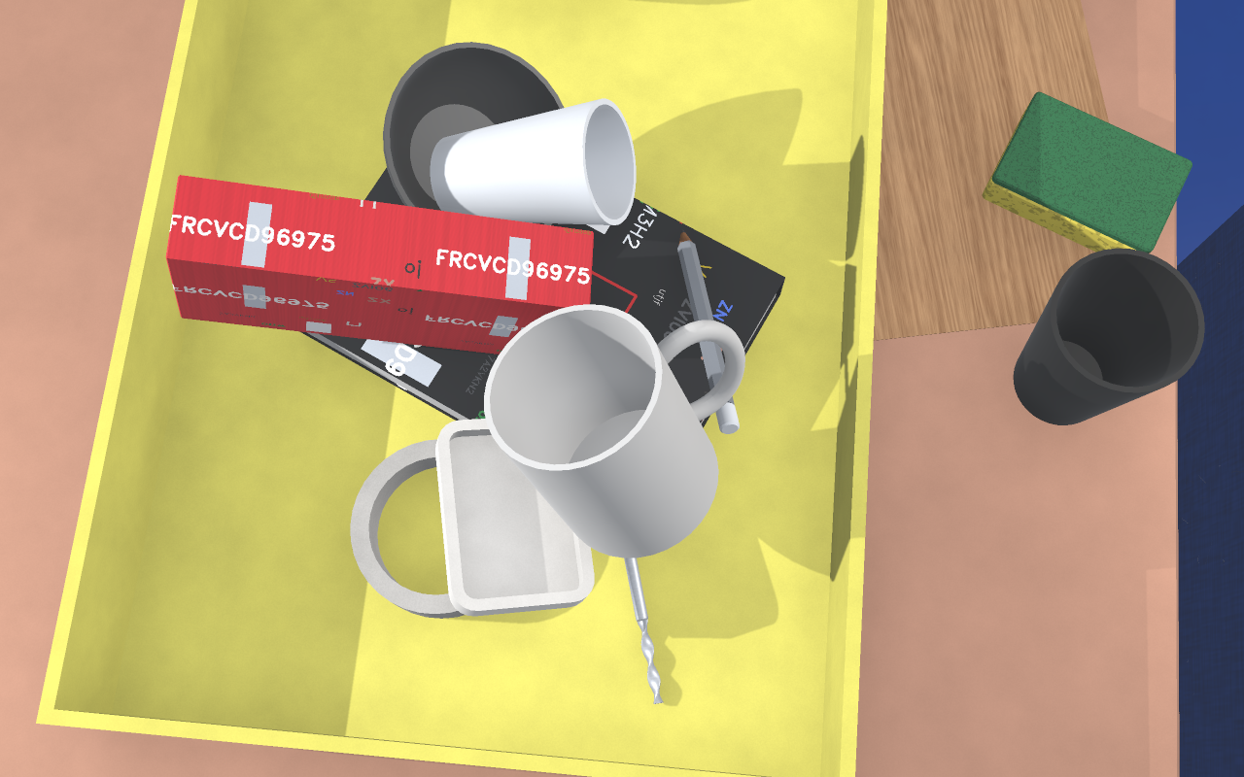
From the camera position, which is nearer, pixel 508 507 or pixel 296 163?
pixel 508 507

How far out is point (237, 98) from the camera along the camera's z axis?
31.89 inches

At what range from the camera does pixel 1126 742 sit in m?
0.699

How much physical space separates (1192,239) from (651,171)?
98.8cm

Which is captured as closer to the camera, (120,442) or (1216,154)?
(120,442)

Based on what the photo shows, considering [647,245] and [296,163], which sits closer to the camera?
[647,245]

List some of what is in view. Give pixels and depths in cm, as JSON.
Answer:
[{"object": "sponge", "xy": [1087, 178], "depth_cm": 75.5}, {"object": "cup", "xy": [1110, 336], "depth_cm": 72.8}]

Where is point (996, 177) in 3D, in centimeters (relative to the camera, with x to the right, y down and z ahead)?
(21.7, -12.3, 75.6)

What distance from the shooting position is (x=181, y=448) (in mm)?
750

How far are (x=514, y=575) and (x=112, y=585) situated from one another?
218mm

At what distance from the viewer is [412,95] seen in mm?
717

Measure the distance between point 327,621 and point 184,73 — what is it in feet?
1.045

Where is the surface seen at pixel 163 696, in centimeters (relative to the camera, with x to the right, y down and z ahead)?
(-25.0, 16.9, 71.2)

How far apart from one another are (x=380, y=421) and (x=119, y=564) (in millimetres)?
160

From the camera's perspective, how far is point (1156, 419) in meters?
0.747

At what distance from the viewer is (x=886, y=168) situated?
792 millimetres

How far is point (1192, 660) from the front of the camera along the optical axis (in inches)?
53.03

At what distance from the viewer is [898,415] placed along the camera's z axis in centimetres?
75.0
